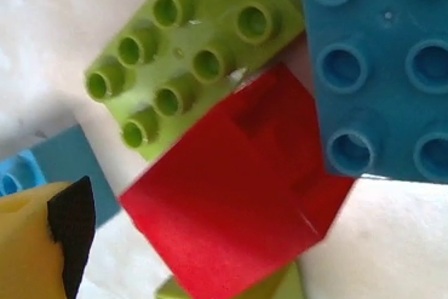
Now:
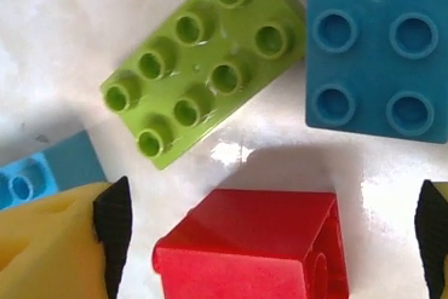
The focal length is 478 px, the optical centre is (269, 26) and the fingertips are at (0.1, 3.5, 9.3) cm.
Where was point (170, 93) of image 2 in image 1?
[151, 80]
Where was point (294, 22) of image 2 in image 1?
[283, 4]
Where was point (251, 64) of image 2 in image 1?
[234, 49]
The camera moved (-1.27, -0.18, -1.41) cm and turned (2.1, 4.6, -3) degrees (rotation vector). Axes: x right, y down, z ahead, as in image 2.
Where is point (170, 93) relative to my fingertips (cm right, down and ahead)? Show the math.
Same point in image 1: (151, 80)
Lens distortion: small
Without the rotation = (151, 80) rotated by (-2.1, -4.6, 3) degrees = (105, 92)
Disparity in x = 105 − 170 = -65 px
Pixels from centre = 105 − 269 = -164 px
Depth = (focal length × move right − pixels from centre × move ahead) ÷ disparity = (478 × (-1.27) − (-164) × (-1.41)) ÷ (-65) = (-607.06 − 231.24) ÷ (-65) = -838.3 ÷ (-65) = 12.9 cm
Right of the camera = (x − centre x) × depth ÷ focal length = (170 − 269) × 12.9 ÷ 478 = -2.7 cm
Down from the camera = (y − centre y) × depth ÷ focal length = (93 − 26) × 12.9 ÷ 478 = 1.8 cm
Offset = (right, down, depth) − fingertips = (-2.7, 1.8, 12.9) − (0.1, 3.5, 9.3) = (-2.8, -1.7, 3.6) cm
Between the fingers? no
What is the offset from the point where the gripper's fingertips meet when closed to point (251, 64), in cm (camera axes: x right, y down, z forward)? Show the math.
Same point in image 1: (234, 49)
Lens distortion: small
Without the rotation = (234, 49) rotated by (-2.1, -4.6, 3) degrees = (193, 64)
Disparity in x = 193 − 251 = -58 px
Pixels from centre = 193 − 269 = -76 px
Depth = (focal length × move right − pixels from centre × move ahead) ÷ disparity = (478 × (-1.27) − (-76) × (-1.41)) ÷ (-58) = (-607.06 − 107.16) ÷ (-58) = -714.22 ÷ (-58) = 12.3 cm
Right of the camera = (x − centre x) × depth ÷ focal length = (251 − 269) × 12.3 ÷ 478 = -0.5 cm
Down from the camera = (y − centre y) × depth ÷ focal length = (64 − 26) × 12.3 ÷ 478 = 1.0 cm
Offset = (right, down, depth) − fingertips = (-0.5, 1.0, 12.3) − (0.1, 3.5, 9.3) = (-0.6, -2.5, 3.0) cm
Between the fingers? no
